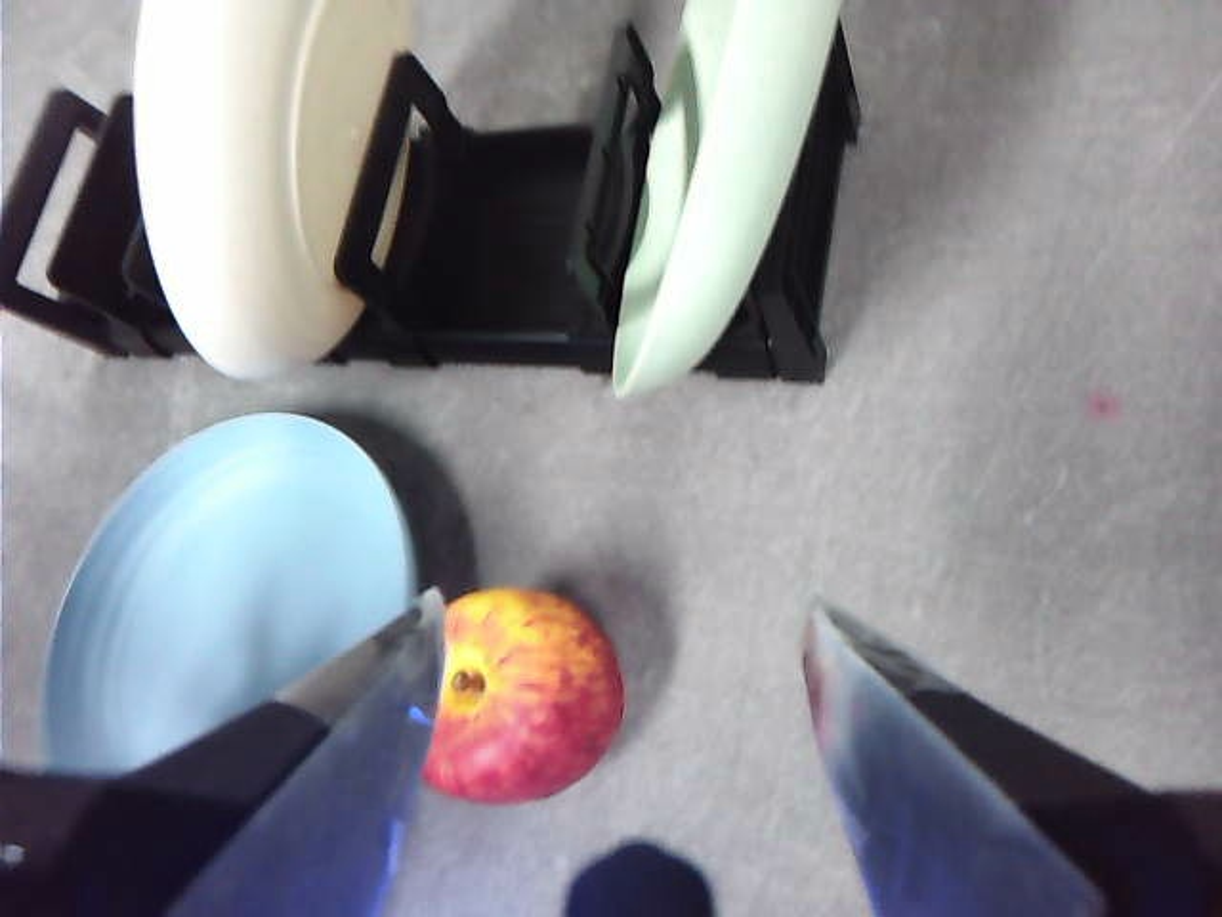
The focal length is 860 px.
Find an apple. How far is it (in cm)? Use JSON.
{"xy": [520, 692], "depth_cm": 26.5}
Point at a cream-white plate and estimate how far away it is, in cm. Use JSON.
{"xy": [258, 172], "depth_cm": 26.2}
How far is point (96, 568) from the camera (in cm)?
40.9
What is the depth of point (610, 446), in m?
0.354
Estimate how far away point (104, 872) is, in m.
0.060
